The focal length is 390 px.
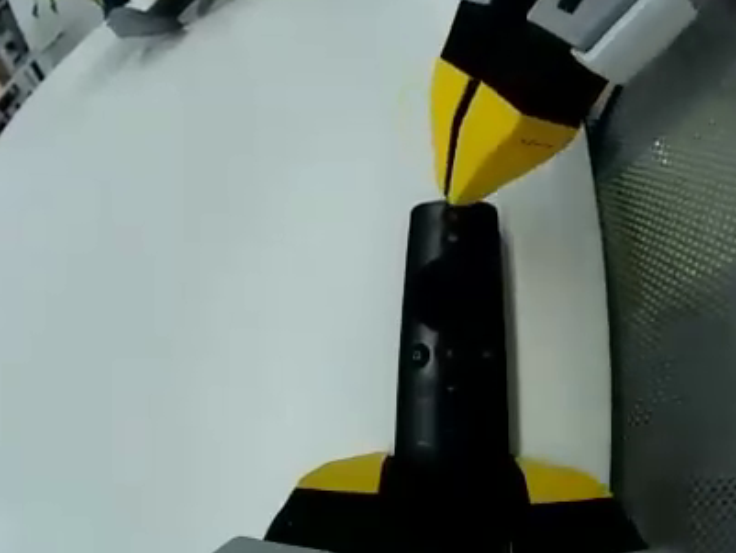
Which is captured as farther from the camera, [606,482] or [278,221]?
[278,221]

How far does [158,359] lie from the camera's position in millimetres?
169

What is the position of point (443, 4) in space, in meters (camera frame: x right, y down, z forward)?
(0.054, -0.248, 0.287)

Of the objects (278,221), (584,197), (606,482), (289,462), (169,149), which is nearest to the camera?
(606,482)

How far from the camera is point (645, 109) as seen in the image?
0.14 meters

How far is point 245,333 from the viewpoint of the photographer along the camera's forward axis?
6.48 inches

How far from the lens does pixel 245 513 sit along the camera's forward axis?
0.13 m

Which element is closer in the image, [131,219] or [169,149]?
[131,219]

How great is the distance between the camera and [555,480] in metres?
0.08

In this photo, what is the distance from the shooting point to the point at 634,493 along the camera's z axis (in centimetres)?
10.5

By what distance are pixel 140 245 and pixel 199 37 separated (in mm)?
307

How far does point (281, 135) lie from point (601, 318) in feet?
0.66

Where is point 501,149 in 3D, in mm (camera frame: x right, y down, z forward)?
(36, -35, 98)

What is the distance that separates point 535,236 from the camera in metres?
0.16

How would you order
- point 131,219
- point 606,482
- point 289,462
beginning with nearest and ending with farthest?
point 606,482 → point 289,462 → point 131,219

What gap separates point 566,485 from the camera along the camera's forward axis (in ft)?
0.25

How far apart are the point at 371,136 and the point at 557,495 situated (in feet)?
0.63

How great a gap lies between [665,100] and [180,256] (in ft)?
0.86

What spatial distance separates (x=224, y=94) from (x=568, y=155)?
0.25m

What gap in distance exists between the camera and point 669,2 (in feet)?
0.16

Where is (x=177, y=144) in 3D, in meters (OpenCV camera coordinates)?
(-0.146, -0.093, 0.251)

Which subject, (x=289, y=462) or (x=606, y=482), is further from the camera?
(x=289, y=462)

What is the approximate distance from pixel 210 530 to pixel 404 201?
0.17 meters
